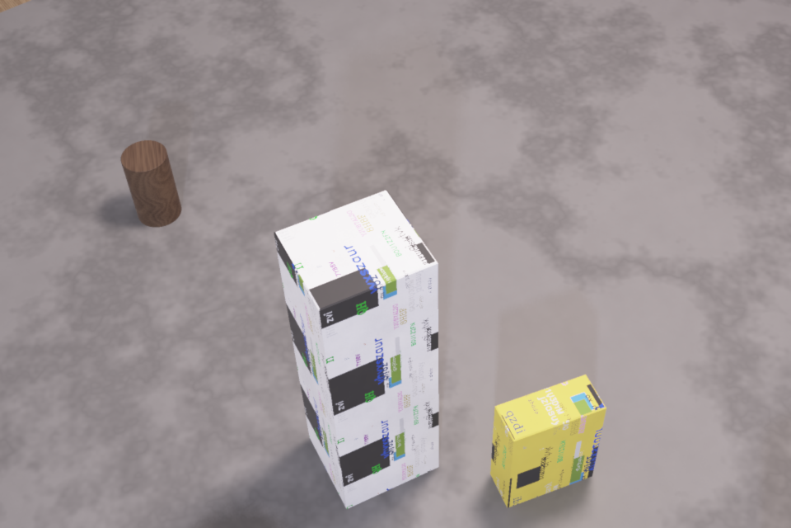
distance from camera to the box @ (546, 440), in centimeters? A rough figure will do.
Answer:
~70 centimeters
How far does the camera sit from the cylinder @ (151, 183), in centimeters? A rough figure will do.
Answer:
~90 centimeters
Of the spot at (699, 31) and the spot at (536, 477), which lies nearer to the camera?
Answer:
the spot at (536, 477)
